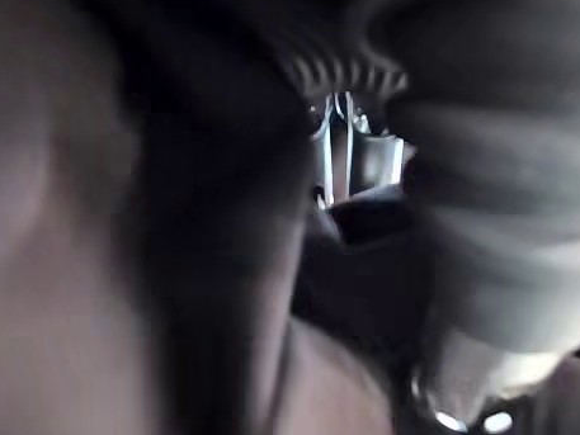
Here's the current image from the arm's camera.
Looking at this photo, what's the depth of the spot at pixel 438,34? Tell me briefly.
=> I'd say 6.8 centimeters.
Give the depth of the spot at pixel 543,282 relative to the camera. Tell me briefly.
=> 7.7 centimeters from the camera.
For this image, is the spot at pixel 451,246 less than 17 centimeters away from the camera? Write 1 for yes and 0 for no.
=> 1
